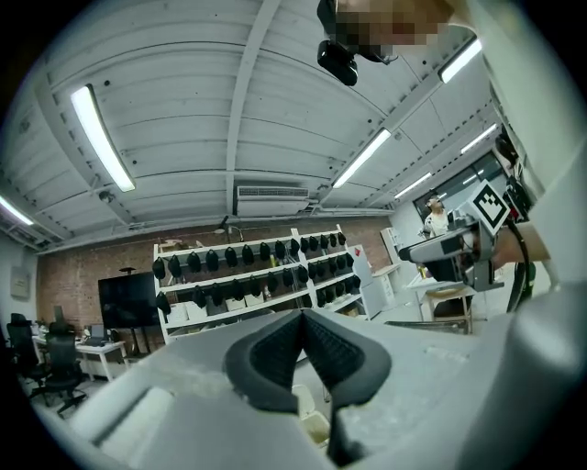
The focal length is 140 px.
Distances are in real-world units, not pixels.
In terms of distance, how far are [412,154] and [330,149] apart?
202.3 cm

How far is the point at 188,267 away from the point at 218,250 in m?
0.828

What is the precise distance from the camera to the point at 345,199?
11.872ft

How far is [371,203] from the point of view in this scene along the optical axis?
12.365 feet

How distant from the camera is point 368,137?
171.0cm

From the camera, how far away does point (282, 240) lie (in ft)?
6.690

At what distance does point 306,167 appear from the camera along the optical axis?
2.149m

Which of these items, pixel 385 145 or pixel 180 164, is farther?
pixel 385 145

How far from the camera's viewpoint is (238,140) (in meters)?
1.372

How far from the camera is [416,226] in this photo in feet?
13.156

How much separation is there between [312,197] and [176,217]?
2.917 m

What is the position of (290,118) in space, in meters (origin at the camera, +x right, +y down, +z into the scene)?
(-0.087, -1.401, 1.285)

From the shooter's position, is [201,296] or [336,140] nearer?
[201,296]

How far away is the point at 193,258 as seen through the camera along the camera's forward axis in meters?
1.405

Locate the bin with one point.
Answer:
(314,423)

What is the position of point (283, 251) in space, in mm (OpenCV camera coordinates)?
(-196, 160, 1930)

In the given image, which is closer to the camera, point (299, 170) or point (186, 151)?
point (186, 151)

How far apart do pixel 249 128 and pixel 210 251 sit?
60.42 inches
